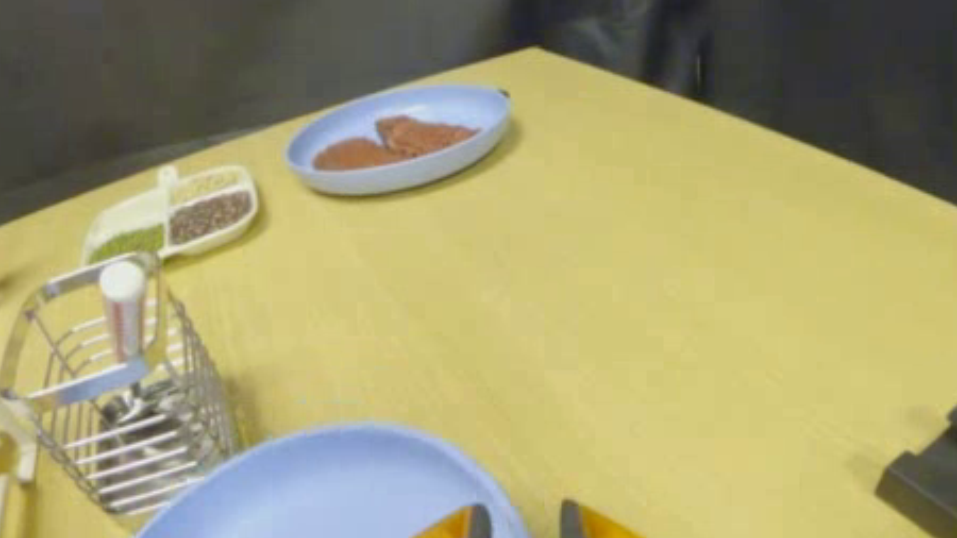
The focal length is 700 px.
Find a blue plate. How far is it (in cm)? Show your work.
Position in the image: (439, 103)
Edges: (292, 166), (509, 112)
Size in pixels = √((509 − 292)² + (166 − 112)²) = 224 px
Real size ≈ 19.7 cm
Depth = focal length × real size ÷ size in pixels = 700 × 19.7 ÷ 224 = 61.6 cm
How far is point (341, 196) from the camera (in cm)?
53.7
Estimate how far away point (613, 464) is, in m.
0.276
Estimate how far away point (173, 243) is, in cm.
48.8
